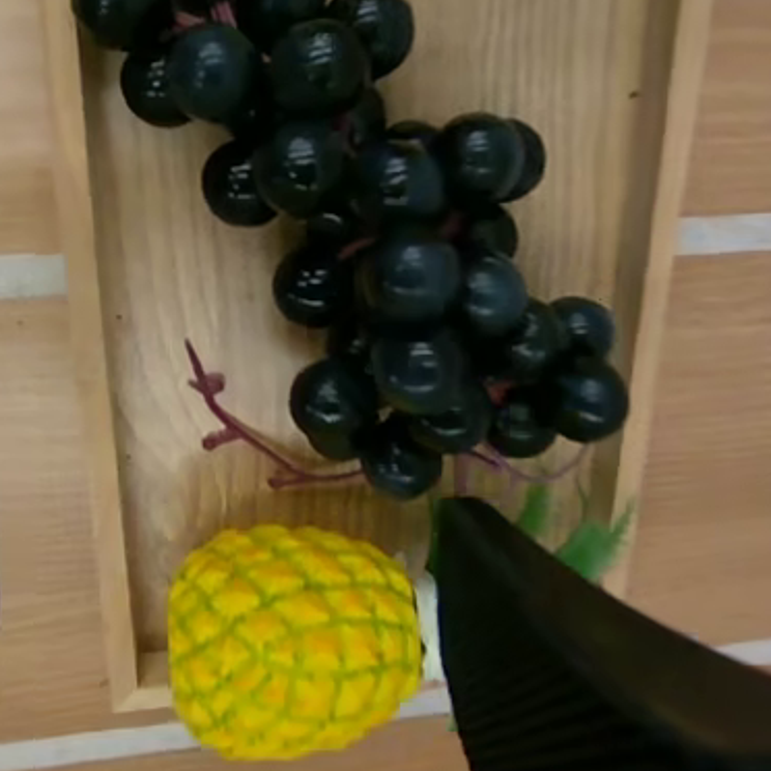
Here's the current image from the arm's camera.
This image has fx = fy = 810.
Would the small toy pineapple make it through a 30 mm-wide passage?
no
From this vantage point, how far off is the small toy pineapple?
around 193 mm
